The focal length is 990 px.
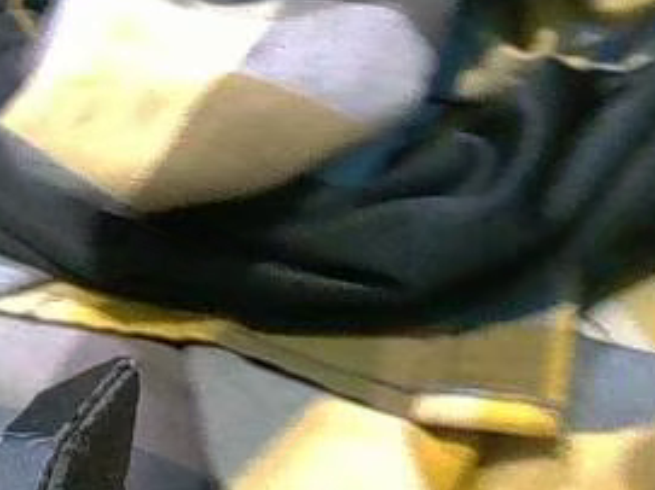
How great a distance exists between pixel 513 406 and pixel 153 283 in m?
0.070

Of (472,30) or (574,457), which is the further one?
(472,30)

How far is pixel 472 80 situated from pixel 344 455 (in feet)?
0.249

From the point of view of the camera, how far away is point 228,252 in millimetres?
182

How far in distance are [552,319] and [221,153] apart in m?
0.068

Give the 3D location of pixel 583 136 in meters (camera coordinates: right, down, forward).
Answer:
(0.046, -0.019, 0.180)

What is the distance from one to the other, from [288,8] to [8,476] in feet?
0.375

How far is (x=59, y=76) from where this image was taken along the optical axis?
0.163m

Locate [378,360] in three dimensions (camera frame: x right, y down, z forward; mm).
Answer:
(9, 21, 177)

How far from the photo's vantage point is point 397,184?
0.176m

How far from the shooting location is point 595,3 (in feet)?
0.682

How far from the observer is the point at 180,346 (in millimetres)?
185

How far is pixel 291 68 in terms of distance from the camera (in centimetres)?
16.5

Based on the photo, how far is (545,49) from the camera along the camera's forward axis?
0.686ft

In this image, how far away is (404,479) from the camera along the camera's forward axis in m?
0.159

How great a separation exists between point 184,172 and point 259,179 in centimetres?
1.2

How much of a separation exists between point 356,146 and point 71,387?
7.9 centimetres

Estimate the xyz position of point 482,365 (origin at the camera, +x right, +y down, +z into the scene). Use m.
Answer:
(0.027, 0.022, 0.176)

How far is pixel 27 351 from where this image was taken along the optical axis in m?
0.182
